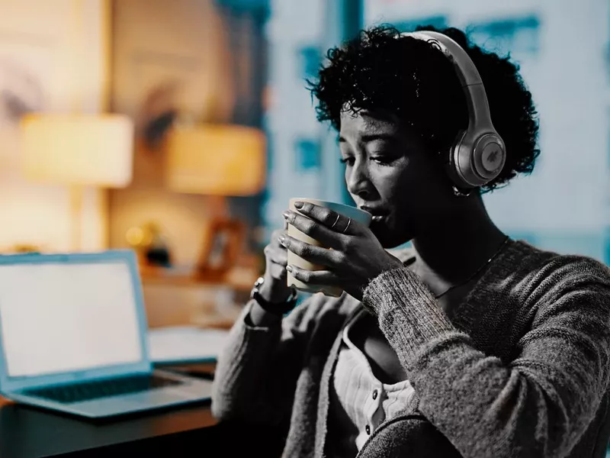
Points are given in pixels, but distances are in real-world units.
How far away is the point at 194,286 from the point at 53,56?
113 centimetres

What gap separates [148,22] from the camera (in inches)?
130

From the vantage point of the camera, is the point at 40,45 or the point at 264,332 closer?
the point at 264,332

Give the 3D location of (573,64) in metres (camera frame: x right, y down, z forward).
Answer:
(0.83, -0.51, 2.31)

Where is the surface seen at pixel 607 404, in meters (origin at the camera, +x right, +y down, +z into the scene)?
(0.40, 0.23, 0.98)

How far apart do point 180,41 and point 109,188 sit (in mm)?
746

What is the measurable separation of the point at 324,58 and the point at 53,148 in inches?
72.3

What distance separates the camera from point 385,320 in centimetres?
88

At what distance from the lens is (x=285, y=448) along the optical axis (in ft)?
3.81

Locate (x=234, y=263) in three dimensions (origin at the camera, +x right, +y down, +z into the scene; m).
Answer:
(-0.28, 0.14, 2.93)

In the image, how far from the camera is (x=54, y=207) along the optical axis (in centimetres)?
310

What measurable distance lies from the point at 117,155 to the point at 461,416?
2257 millimetres

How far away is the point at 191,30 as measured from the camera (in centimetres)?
344

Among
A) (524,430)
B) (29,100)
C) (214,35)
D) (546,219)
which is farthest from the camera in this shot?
(214,35)

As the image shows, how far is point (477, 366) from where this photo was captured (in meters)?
0.82

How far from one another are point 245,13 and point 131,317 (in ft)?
8.41

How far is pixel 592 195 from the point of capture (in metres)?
2.29

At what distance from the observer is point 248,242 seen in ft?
11.9

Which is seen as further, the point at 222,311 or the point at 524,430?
the point at 222,311

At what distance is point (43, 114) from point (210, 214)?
90 cm

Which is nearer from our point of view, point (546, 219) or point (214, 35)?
point (546, 219)

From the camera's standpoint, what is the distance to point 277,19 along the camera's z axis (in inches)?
143

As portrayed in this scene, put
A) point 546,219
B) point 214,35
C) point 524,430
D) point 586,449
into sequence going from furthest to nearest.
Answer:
point 214,35, point 546,219, point 586,449, point 524,430
